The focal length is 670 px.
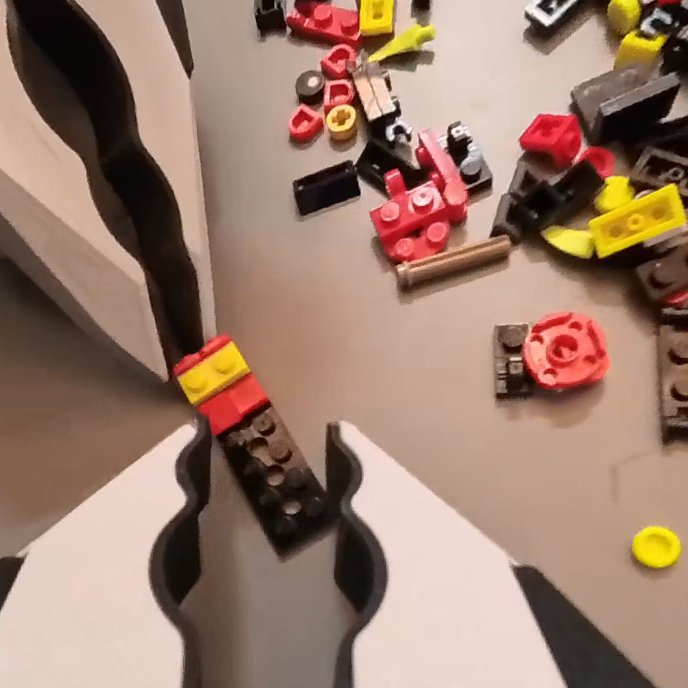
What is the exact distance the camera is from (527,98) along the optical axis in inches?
7.25

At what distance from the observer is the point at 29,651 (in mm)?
69

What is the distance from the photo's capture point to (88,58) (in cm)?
16.0

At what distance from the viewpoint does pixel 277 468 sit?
0.497 ft

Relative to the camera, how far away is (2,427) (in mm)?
173

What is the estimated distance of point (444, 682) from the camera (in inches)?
2.78

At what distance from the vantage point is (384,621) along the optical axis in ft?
0.260
